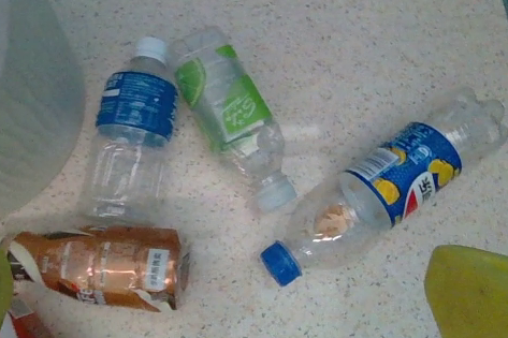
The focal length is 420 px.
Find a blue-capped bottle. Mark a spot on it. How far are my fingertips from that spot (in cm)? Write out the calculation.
Where the fingertips would meet: at (217, 267), depth ~ 9.3 cm
Blue-capped bottle: at (336, 222), depth ~ 31.1 cm
Ahead = object depth - fingertip depth = 31.1 - 9.3 = 21.8 cm
Right of the fingertips ~ 9.2 cm
Down from the fingertips ~ 4.8 cm
Distance = sqrt(ahead**2 + right**2 + down**2) = sqrt(21.8**2 + 9.2**2 + 4.8**2) = 24.1 cm
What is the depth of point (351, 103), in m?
0.401
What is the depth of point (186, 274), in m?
0.327
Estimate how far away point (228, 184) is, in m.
0.374
